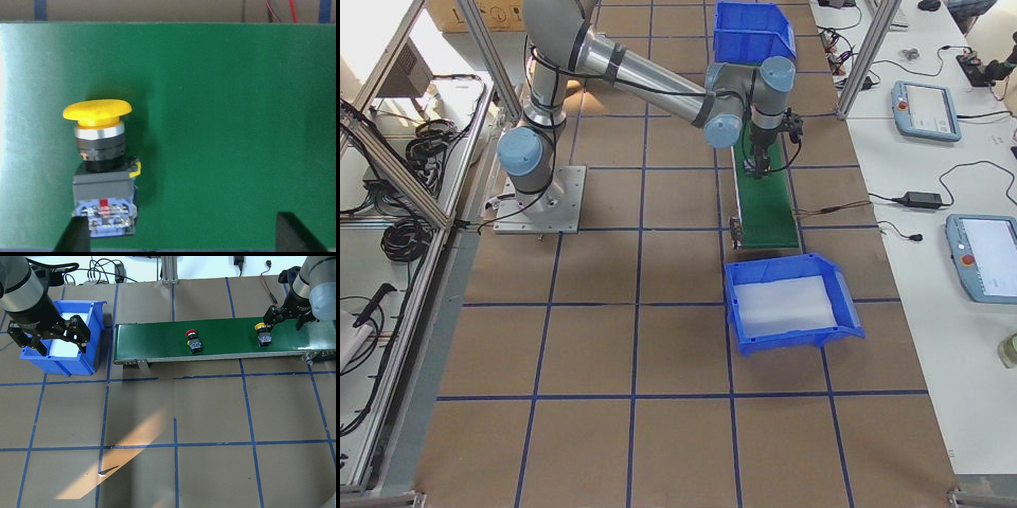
(1) How far from the tips of my gripper is the yellow button near x=99, y=168?
Solution: approximately 5.3 centimetres
